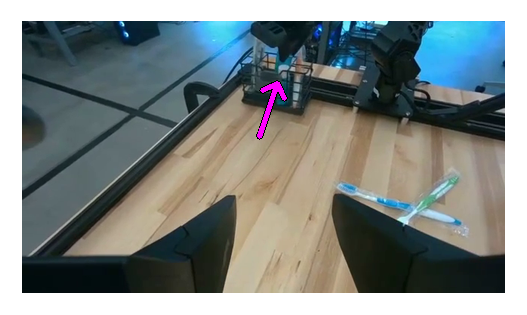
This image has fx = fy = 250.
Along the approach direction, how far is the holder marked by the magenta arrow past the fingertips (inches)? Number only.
16.7
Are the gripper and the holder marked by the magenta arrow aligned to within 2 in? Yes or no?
Yes
